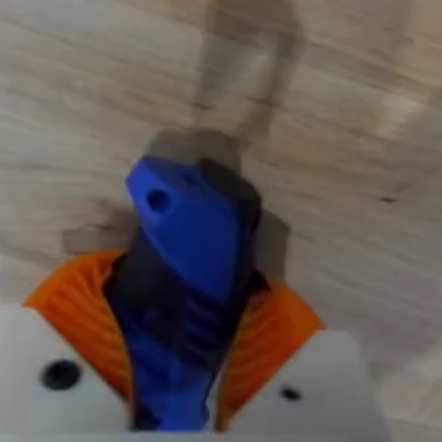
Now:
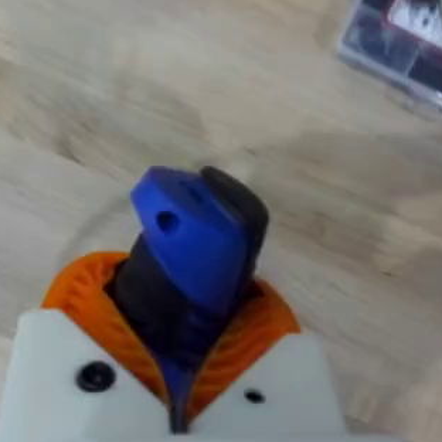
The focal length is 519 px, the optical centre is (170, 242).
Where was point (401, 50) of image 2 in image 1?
out of view
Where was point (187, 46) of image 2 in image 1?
out of view
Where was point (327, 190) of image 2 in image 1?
[278, 49]
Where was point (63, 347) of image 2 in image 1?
moved
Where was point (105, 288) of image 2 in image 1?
on the gripper
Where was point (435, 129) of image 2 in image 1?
out of view
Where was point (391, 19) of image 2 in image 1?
out of view
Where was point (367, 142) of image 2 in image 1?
out of view
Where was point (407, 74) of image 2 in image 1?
out of view
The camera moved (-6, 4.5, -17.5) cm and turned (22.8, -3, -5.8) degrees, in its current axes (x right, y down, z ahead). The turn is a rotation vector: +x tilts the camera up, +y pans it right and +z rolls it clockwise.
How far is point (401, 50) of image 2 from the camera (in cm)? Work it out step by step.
Same point in image 1: out of view, so can't triangulate
Depth ≈ 29.6 cm
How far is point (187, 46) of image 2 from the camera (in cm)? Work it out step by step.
Same point in image 1: out of view, so can't triangulate
Depth ≈ 33.7 cm
